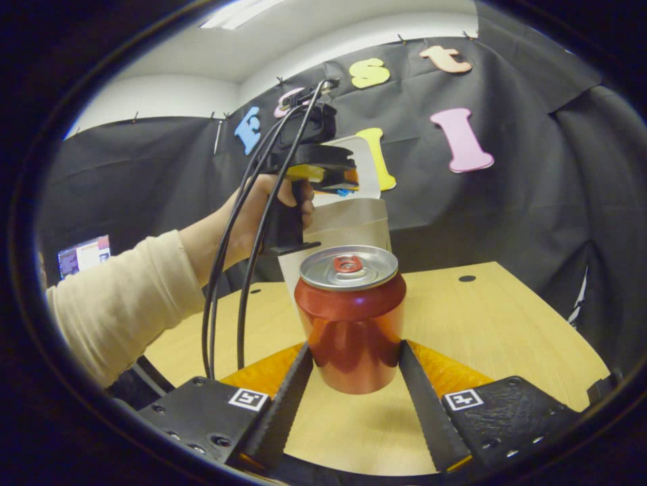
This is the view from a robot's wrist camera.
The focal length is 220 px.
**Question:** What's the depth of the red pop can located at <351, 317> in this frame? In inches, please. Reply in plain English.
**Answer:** The red pop can located at <351, 317> sits 3.8 inches from the camera.

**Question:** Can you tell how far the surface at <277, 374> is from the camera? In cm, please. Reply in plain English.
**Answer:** The range from the camera to the surface at <277, 374> is 9.7 centimeters.

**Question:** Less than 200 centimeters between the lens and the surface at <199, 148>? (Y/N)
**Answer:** Y

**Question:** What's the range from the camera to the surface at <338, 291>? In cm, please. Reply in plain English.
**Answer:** The camera is separated from the surface at <338, 291> by 10.0 centimeters.

